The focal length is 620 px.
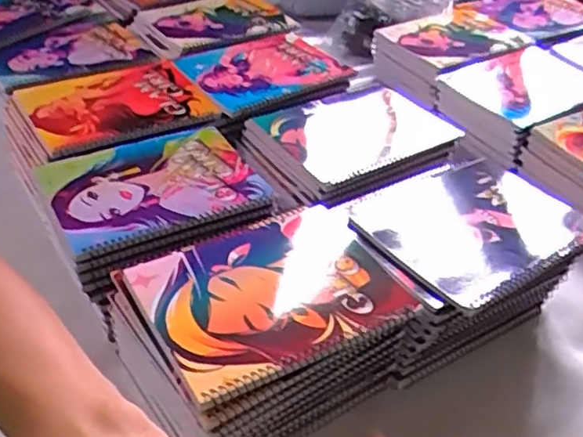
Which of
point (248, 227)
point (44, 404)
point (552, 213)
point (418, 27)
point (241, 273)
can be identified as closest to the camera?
point (44, 404)

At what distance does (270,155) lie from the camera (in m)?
0.682

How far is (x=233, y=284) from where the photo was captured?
1.657ft

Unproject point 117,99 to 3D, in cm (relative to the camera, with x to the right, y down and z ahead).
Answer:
(-20.6, -14.0, 72.9)

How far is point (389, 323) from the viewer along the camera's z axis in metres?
0.496

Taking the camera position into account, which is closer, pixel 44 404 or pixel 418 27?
pixel 44 404

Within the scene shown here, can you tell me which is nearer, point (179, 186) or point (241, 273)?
point (241, 273)

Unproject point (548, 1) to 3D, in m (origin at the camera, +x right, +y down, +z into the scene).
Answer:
(0.428, -0.362, 1.060)

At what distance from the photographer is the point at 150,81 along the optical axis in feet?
2.479

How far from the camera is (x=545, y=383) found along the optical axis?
599 millimetres

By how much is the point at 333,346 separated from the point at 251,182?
0.213 metres

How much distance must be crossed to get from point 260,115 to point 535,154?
1.115 ft

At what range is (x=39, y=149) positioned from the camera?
2.108 ft

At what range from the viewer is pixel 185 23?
0.897 meters

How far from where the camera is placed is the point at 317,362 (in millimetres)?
462

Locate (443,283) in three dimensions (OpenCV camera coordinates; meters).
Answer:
(0.132, 0.057, 0.551)

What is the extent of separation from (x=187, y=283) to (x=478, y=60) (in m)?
0.581

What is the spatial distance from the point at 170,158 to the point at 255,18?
1.206 feet

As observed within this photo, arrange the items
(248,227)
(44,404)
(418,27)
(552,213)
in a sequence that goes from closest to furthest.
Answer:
(44,404) → (248,227) → (552,213) → (418,27)

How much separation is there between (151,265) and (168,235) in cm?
3.9

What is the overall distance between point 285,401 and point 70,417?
23.7 cm

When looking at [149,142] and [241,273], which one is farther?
[149,142]

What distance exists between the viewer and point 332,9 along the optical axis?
43.27 inches
